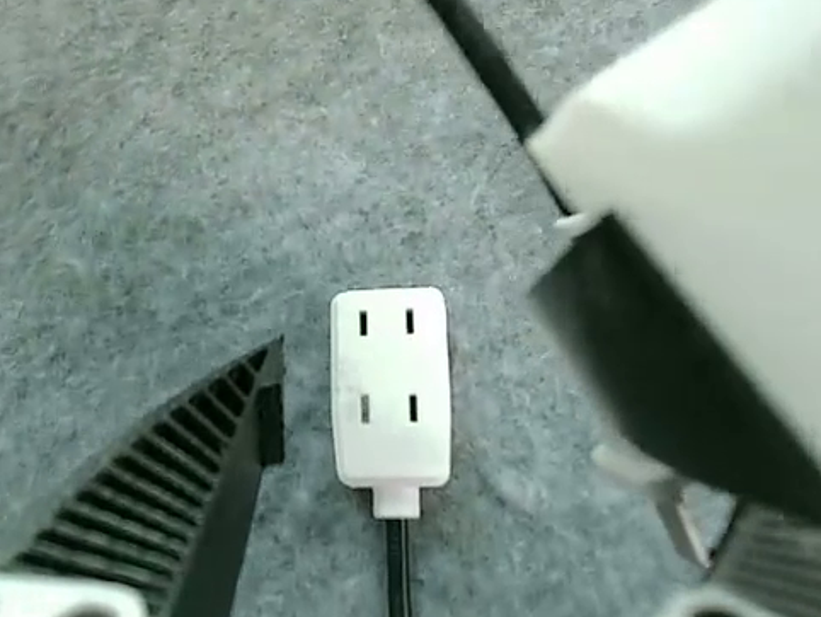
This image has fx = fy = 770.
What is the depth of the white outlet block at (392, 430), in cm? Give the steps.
Real size ~ 5.6 cm
Edge pixels: (388, 288), (395, 517)
Size in the image = sqrt((395 - 388)**2 + (517 - 288)**2) = 229 px
Depth = focal length * real size / size in the image = 770 * 5.6 / 229 = 18.8 cm
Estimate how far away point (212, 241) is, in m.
0.240
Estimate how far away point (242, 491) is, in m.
0.109
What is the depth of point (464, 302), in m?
0.214
